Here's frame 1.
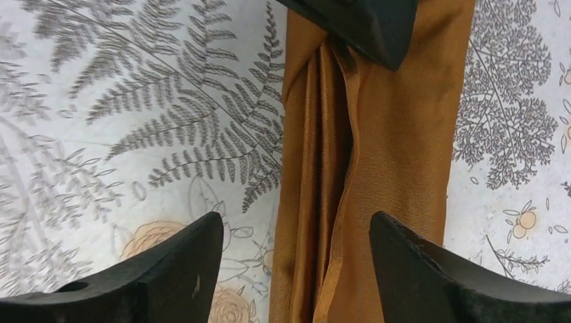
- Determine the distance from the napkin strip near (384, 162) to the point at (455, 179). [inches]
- 1.8 inches.
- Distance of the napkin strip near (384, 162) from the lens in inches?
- 6.8 inches.
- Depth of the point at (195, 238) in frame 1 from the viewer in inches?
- 4.4 inches.
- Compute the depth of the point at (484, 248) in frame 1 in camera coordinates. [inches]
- 7.7 inches.
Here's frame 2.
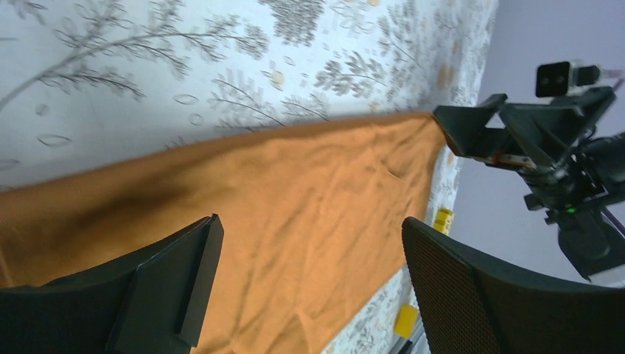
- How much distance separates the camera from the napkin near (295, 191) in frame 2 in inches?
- 9.2 inches.
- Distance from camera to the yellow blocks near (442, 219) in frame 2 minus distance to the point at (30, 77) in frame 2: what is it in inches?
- 19.0 inches.
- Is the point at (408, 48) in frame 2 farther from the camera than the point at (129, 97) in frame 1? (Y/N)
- Y.
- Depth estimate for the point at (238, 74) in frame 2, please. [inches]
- 6.8 inches.
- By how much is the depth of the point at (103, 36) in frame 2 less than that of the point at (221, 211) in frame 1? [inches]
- 2.3 inches.
